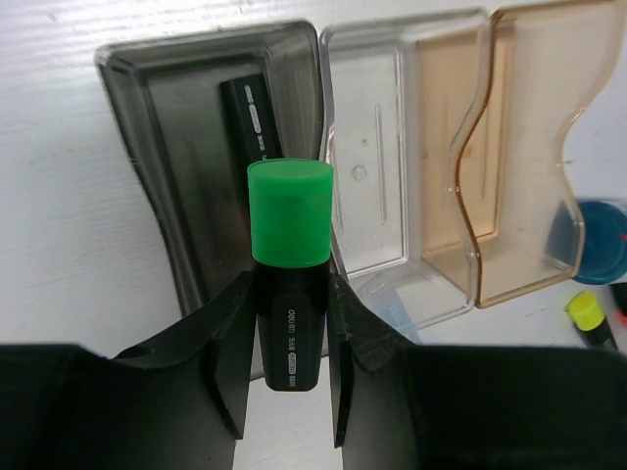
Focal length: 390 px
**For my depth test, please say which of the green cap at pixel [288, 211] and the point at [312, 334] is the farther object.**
The point at [312, 334].

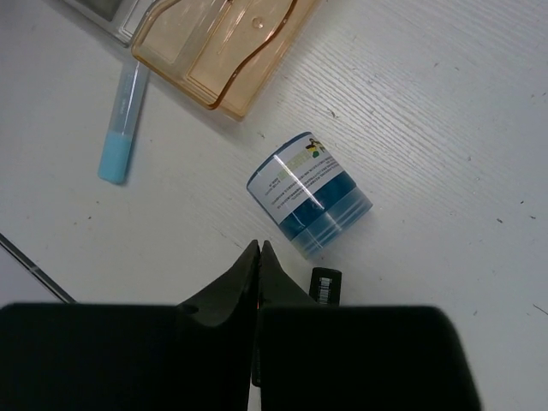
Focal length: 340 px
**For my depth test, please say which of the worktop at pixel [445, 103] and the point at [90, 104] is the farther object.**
The point at [90, 104].

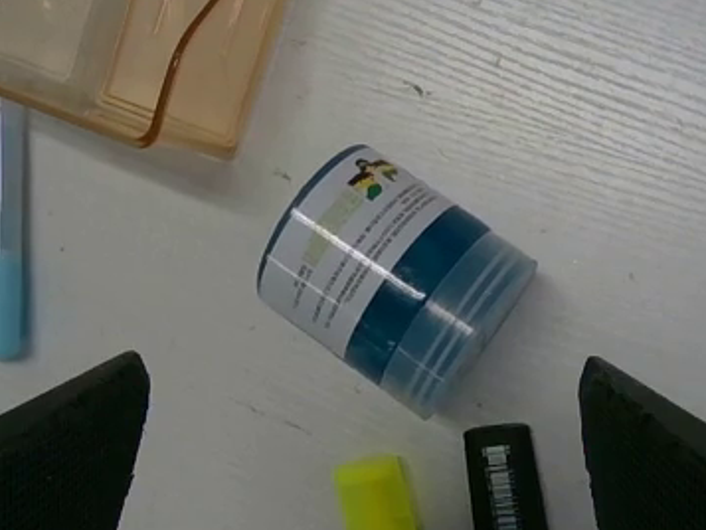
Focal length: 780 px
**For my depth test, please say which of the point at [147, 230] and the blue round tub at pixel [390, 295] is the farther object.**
The point at [147, 230].

